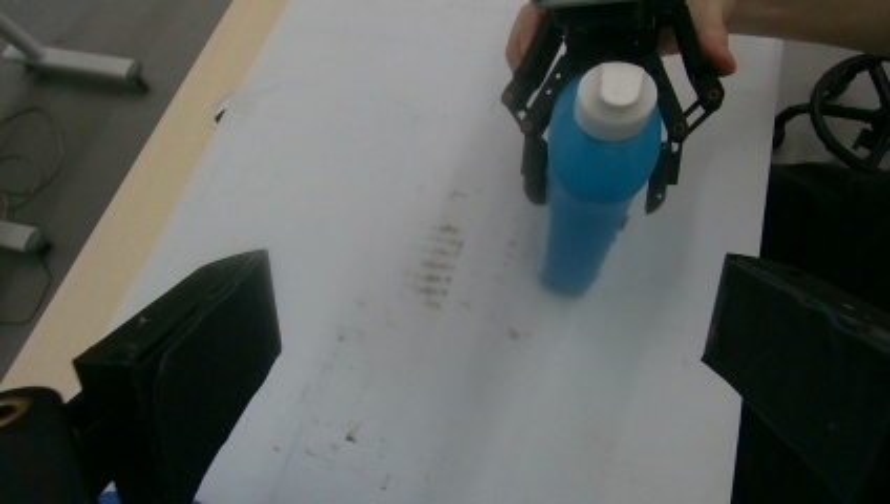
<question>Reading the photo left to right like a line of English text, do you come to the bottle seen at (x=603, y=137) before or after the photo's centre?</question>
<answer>After</answer>
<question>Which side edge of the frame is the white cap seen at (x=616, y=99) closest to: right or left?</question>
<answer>Right</answer>
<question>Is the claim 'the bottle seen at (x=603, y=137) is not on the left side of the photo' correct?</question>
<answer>Yes</answer>
